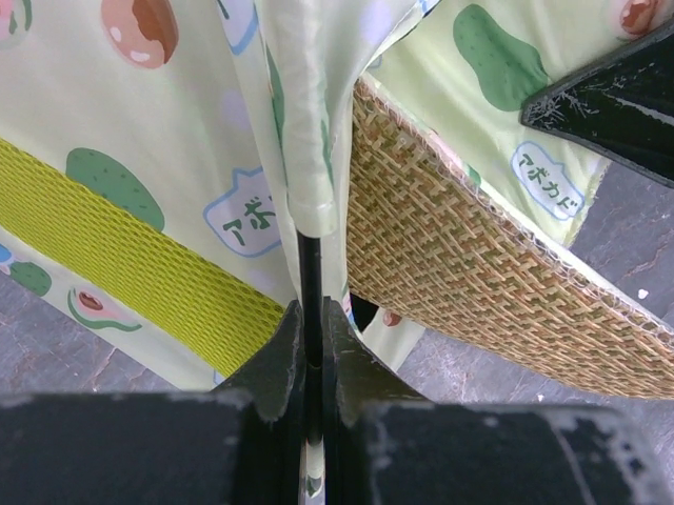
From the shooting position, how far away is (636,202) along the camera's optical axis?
1.013 ft

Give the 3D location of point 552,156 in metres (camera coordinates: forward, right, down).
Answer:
(0.244, 0.114, -0.051)

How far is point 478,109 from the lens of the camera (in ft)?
0.79

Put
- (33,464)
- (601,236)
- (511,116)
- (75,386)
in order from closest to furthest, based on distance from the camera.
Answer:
(33,464), (511,116), (75,386), (601,236)

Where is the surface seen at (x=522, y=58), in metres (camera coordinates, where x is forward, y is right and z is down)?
(0.228, 0.092, -0.097)

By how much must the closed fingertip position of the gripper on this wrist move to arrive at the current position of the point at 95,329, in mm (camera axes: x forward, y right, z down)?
(109, -133, 26)

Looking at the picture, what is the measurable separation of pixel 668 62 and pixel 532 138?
7.3 centimetres

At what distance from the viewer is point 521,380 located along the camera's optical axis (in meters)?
0.29

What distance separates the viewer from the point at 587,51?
0.21m

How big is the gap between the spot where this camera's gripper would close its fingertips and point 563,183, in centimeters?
17.2

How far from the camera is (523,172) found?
24.5cm

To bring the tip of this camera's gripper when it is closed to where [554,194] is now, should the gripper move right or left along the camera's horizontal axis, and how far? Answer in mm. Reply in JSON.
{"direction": "right", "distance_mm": 124}

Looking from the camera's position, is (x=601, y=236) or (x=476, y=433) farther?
(x=601, y=236)

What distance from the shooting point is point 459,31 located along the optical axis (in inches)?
9.07

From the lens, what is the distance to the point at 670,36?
169 millimetres

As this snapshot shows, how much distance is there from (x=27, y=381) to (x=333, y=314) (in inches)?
9.10

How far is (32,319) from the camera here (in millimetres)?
260

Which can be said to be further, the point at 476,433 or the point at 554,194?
the point at 554,194

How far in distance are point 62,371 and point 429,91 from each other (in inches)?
10.28

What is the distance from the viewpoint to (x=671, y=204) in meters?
0.31

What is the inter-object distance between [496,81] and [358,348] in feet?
0.63

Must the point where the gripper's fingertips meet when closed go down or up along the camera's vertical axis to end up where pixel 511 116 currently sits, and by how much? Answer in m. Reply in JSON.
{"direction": "up", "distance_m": 0.090}

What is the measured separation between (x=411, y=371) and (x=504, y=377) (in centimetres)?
6.1

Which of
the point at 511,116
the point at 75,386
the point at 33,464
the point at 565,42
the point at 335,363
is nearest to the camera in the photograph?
the point at 33,464

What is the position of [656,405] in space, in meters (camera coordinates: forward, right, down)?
(0.301, 0.209, 0.100)

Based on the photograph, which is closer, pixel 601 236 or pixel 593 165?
pixel 593 165

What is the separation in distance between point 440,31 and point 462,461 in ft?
0.79
